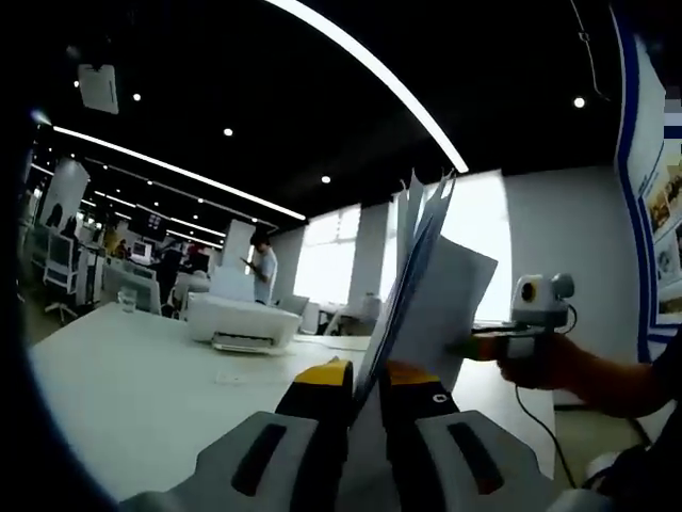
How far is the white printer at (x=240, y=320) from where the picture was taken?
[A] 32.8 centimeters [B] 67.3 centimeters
B
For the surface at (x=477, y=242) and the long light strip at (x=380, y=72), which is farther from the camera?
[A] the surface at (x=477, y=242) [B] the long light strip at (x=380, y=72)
A
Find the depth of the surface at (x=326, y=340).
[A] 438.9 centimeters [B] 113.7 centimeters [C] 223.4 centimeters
B
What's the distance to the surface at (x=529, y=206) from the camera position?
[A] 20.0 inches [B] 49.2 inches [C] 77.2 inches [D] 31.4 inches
C
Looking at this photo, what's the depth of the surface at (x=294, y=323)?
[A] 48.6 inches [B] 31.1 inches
B
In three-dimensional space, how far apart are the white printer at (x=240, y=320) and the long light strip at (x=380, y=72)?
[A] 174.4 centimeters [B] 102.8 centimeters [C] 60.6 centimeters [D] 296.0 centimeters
A
